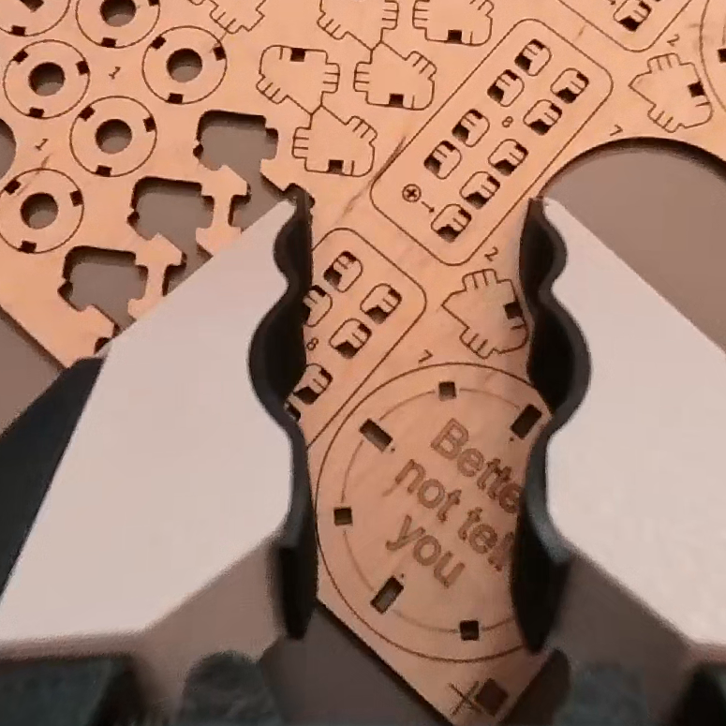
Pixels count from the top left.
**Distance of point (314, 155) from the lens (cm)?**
Roughly 15.4 centimeters.

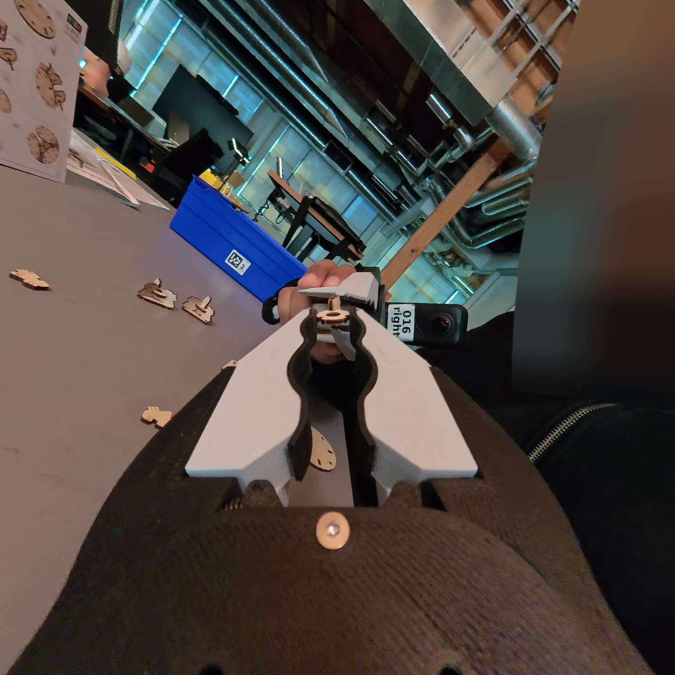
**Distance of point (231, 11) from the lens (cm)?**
Roughly 421.3 centimeters.

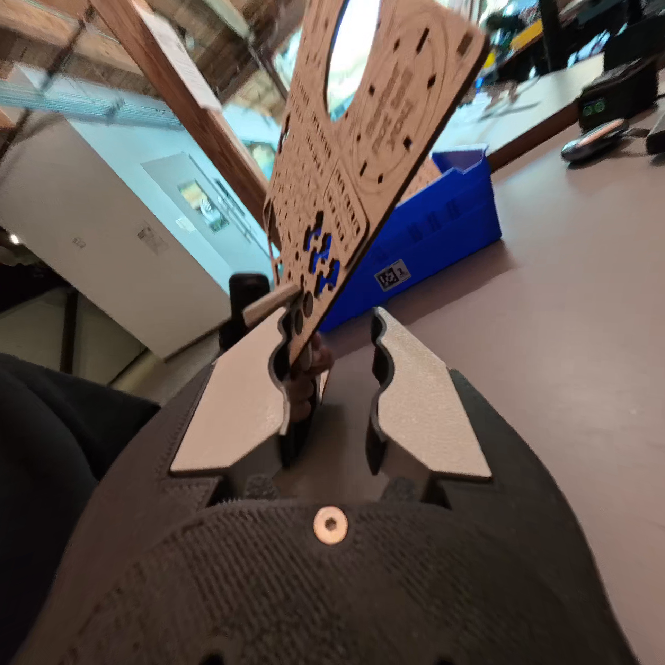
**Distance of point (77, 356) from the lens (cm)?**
Roughly 452.0 centimeters.

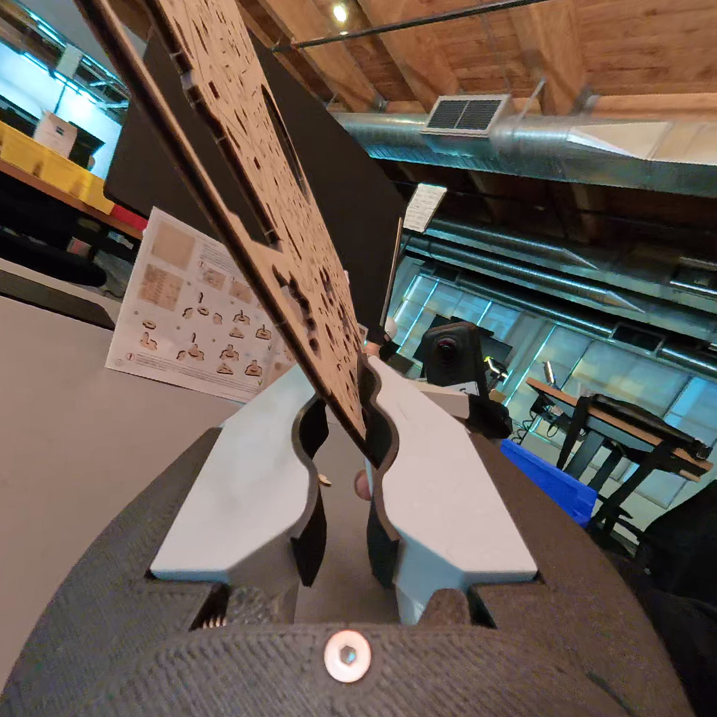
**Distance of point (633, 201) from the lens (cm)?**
Roughly 389.3 centimeters.

